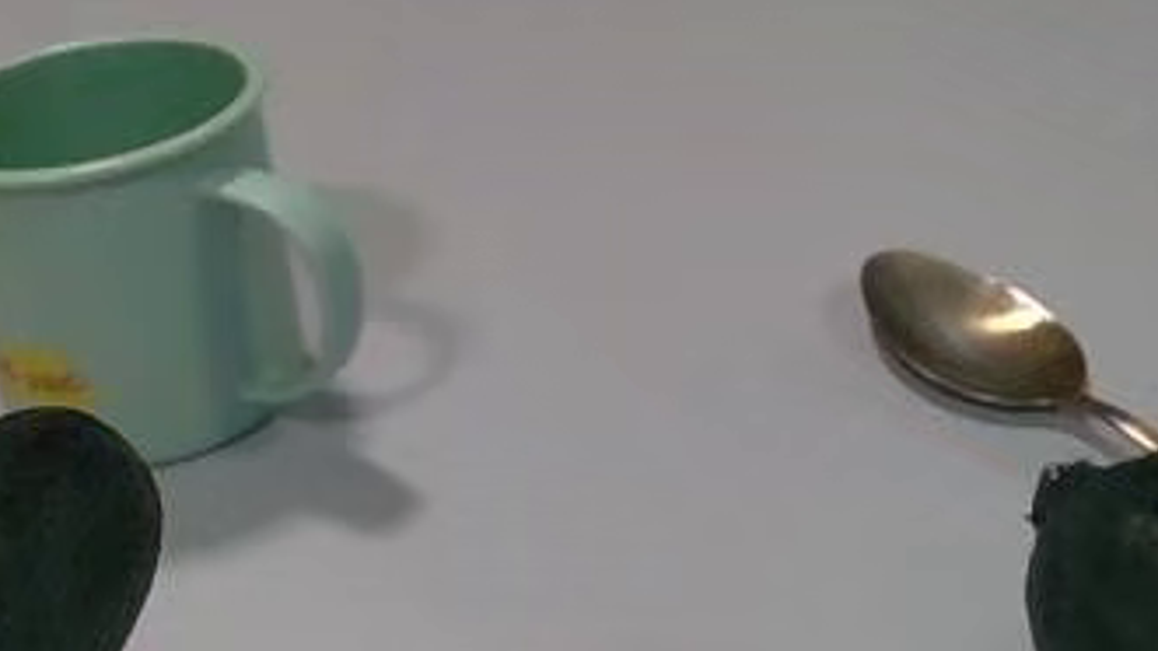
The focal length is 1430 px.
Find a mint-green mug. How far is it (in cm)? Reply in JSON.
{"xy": [120, 222], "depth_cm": 28.7}
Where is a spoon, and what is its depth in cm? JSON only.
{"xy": [967, 334], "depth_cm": 32.3}
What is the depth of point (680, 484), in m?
0.310
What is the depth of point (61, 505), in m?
0.086
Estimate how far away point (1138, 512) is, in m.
0.089
